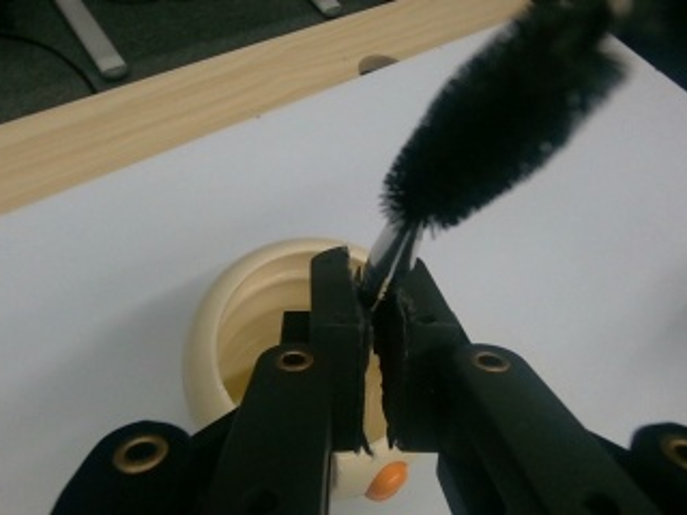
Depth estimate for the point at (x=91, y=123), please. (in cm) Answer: 34.8 cm
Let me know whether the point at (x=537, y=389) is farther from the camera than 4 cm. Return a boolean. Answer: true
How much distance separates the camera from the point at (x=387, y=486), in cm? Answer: 16.1 cm
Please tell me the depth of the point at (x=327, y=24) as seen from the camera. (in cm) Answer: 45.4 cm
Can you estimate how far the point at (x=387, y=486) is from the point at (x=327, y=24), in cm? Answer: 42.6 cm
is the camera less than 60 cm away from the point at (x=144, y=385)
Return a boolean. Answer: true
